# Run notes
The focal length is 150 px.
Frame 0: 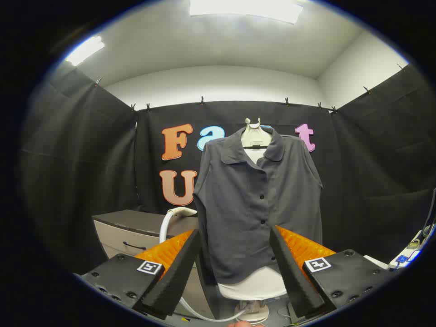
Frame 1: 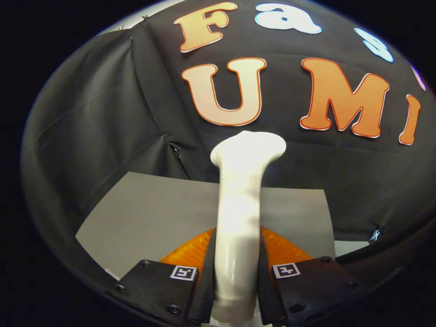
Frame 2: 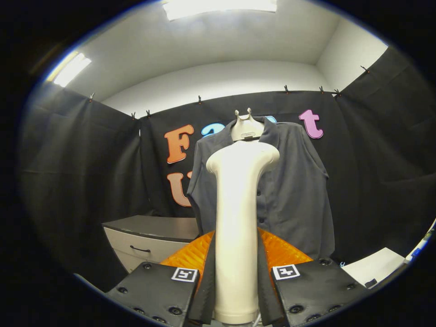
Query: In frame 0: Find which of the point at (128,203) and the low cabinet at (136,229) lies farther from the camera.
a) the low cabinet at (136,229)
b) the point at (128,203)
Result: b)
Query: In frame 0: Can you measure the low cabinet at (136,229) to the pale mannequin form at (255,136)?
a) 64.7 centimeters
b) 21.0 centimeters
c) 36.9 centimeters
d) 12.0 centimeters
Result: a)
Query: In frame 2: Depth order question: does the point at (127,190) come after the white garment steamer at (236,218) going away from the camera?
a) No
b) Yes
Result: b)
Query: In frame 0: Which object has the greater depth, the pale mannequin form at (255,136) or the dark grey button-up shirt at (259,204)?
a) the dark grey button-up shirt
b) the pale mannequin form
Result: b)
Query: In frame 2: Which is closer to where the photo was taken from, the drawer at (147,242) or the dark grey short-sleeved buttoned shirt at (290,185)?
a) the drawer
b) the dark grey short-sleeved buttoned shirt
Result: b)
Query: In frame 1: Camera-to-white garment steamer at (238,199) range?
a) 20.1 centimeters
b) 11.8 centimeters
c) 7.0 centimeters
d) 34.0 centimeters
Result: b)
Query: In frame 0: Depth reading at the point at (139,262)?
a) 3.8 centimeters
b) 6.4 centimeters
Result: b)
